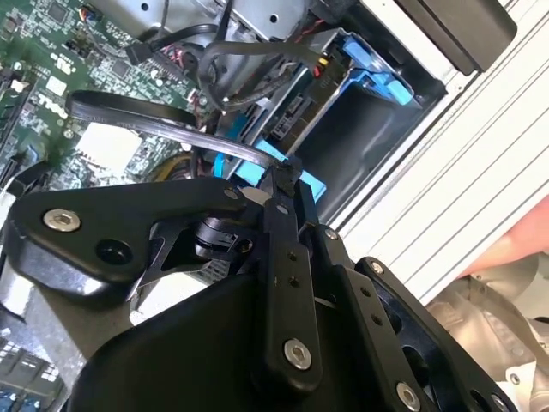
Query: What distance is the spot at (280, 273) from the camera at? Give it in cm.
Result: Estimated at 8.4 cm.
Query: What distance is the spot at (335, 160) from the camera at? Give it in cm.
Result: Estimated at 25.9 cm.
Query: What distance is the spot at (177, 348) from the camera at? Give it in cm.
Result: Estimated at 6.2 cm.
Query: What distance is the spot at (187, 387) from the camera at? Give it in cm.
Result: Estimated at 5.7 cm.
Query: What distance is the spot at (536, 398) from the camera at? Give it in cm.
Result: Estimated at 48.4 cm.
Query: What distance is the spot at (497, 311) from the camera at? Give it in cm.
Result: Estimated at 63.8 cm.
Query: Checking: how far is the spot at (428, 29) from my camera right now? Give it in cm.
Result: 16.9 cm from the camera.
